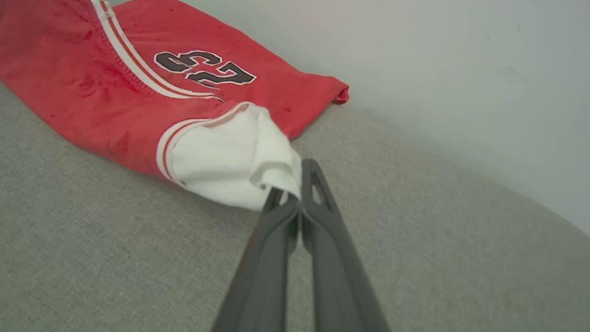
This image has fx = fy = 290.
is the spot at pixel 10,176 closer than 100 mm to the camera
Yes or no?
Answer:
No
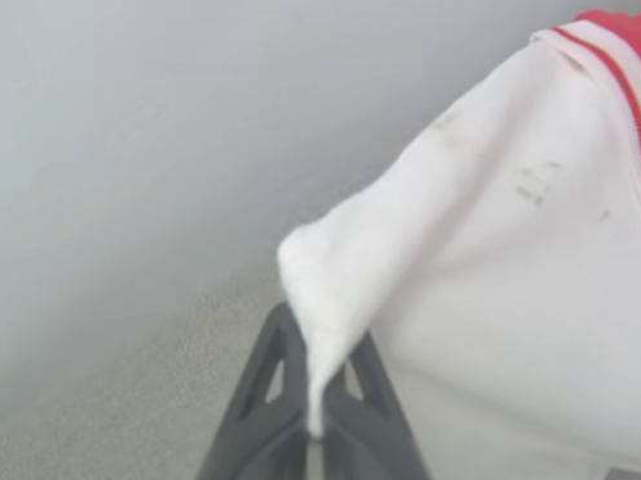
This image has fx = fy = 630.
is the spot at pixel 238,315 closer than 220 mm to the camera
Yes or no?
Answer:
No
